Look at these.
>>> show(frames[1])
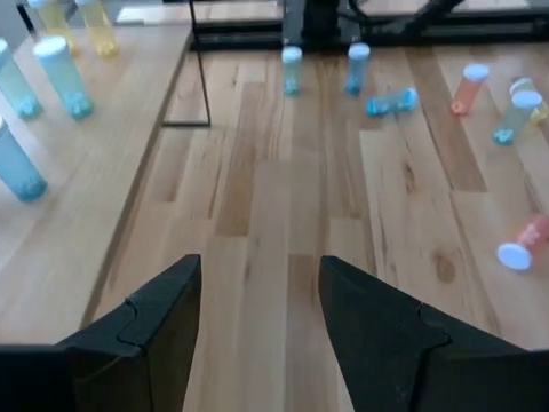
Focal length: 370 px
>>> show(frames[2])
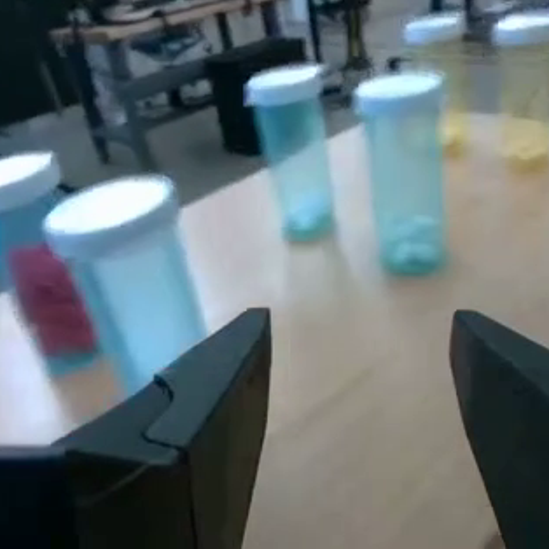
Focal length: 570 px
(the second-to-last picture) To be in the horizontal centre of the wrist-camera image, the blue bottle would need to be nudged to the right.
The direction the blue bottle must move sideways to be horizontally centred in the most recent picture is left.
